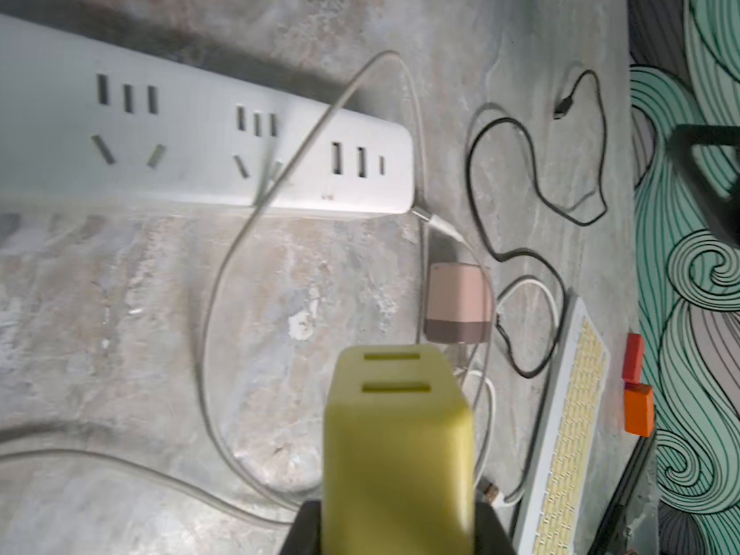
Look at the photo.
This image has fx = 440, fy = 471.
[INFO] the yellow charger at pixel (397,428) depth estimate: 0.08 m.
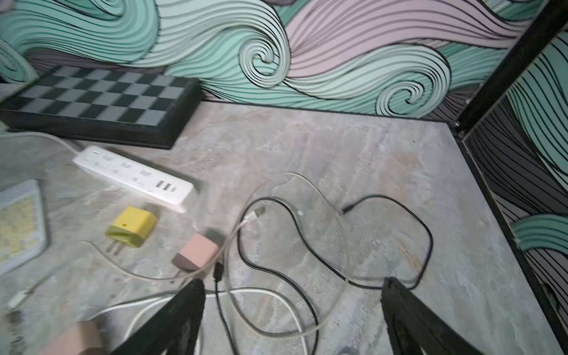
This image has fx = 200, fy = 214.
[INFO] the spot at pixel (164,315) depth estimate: 0.07 m.
